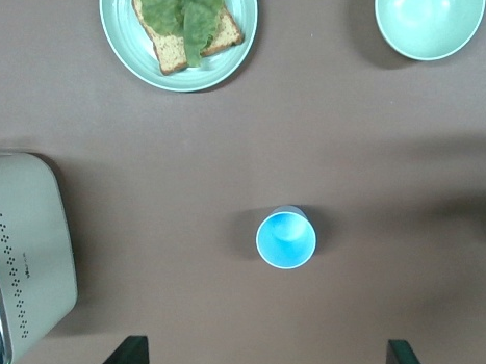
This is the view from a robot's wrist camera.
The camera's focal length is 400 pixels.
Q: Suppose the toaster slid a tiny bit left within the picture. Would its on-screen distance from the blue cup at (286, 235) grow?
A: yes
Q: Explaining to a person looking back at the camera: is the blue cup on their left or right relative to the toaster?
A: left
